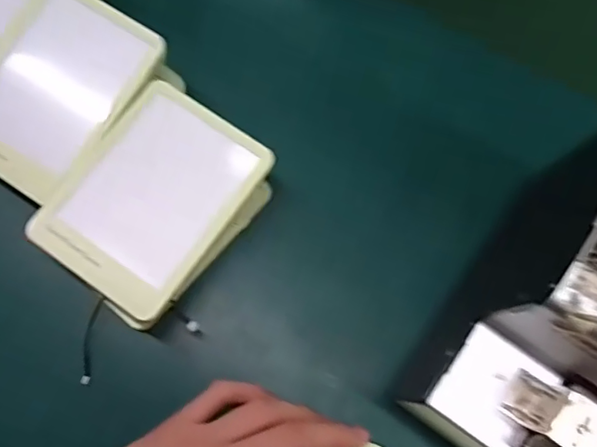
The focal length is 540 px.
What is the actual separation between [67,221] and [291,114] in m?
0.218

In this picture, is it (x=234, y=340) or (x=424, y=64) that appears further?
(x=424, y=64)

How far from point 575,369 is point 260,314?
0.182 metres

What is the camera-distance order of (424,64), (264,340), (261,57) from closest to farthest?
(264,340)
(261,57)
(424,64)

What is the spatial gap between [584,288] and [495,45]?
0.349m

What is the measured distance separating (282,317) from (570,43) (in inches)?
14.40

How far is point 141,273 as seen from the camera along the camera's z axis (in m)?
0.317

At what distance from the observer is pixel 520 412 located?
27.9 centimetres

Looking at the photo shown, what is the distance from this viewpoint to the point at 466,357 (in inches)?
11.39

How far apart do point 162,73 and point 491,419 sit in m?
0.303

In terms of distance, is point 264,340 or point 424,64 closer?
point 264,340

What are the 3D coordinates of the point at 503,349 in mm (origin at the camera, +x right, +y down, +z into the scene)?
(105, 67, 293)

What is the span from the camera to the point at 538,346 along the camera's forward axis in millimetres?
294

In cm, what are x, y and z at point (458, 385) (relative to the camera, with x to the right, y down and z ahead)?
(8.1, 8.4, 28.5)

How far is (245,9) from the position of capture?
0.439 metres

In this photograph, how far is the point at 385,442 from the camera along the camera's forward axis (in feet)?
1.150

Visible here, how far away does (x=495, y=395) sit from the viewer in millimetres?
287

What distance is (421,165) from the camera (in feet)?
1.400

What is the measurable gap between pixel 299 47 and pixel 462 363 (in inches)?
11.46

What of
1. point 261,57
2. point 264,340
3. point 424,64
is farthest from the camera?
point 424,64

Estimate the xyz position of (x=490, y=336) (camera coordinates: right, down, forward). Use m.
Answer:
(0.098, 0.060, 0.293)

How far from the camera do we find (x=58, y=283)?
355mm

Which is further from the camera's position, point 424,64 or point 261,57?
point 424,64
